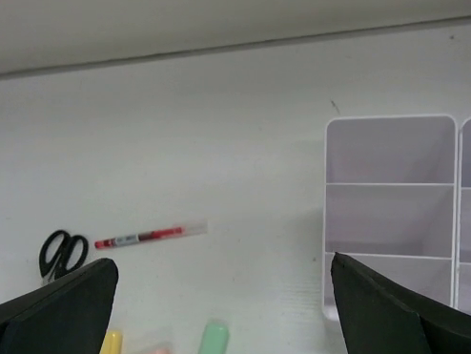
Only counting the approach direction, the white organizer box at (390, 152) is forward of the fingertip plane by 16.1 centimeters.
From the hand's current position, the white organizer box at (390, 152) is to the right.
